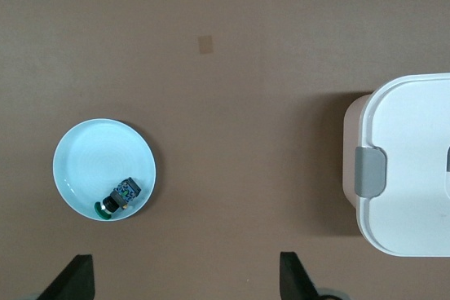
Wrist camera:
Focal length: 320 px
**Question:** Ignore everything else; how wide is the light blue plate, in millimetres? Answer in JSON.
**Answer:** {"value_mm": 186}

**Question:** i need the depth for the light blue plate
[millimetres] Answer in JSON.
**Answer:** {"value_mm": 574}

